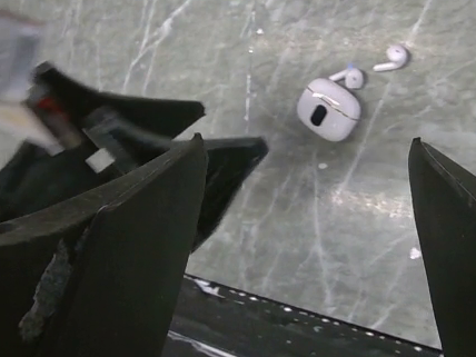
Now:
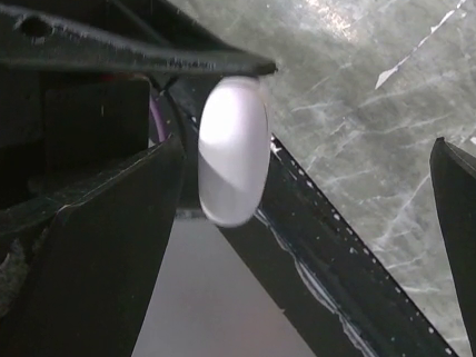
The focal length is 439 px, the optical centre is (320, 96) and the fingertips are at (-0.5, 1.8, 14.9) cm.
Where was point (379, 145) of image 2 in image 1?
[273, 223]
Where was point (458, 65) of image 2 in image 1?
[275, 126]
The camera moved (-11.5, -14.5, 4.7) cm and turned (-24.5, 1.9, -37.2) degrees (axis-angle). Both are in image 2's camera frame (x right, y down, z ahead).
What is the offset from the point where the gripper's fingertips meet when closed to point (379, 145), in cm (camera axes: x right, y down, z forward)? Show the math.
Match in image 1: (273, 223)
Lens distortion: small
With the camera's turn undone = (273, 223) rotated by (24.5, -1.9, 37.2) degrees = (252, -14)
Disparity in y = -14 - 145 = -159 px
Pixels from centre = -14 - 96 = -110 px
Depth = (focal length * move down - pixels from centre * move ahead) / disparity = (439 * (-14.5) - (-110) * 4.7) / (-159) = (-6365.5 - (-517)) / (-159) = -5848.5 / (-159) = 36.8 cm
Right of the camera = (x - centre x) * depth / focal length = (379 - 320) * 36.8 / 439 = 4.9 cm
Down from the camera = (y - centre y) * depth / focal length = (145 - 96) * 36.8 / 439 = 4.1 cm
From the fingertips = (right, down, depth) - fingertips = (4.9, 4.1, 36.8) - (-0.5, 1.8, 14.9) = (5.4, 2.3, 21.9) cm
Between the fingers? no
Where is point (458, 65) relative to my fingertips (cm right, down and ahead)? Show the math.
Match in image 1: (275, 126)
Lens distortion: small
With the camera's turn undone = (275, 126) rotated by (24.5, -1.9, 37.2) degrees = (310, -98)
Disparity in y = -98 - 65 = -163 px
Pixels from centre = -98 - 96 = -194 px
Depth = (focal length * move down - pixels from centre * move ahead) / disparity = (439 * (-14.5) - (-194) * 4.7) / (-163) = (-6365.5 - (-911.8)) / (-163) = -5453.7 / (-163) = 33.5 cm
Right of the camera = (x - centre x) * depth / focal length = (458 - 320) * 33.5 / 439 = 10.5 cm
Down from the camera = (y - centre y) * depth / focal length = (65 - 96) * 33.5 / 439 = -2.4 cm
From the fingertips = (right, down, depth) - fingertips = (10.5, -2.4, 33.5) - (-0.5, 1.8, 14.9) = (11.0, -4.2, 18.6) cm
Between the fingers? no
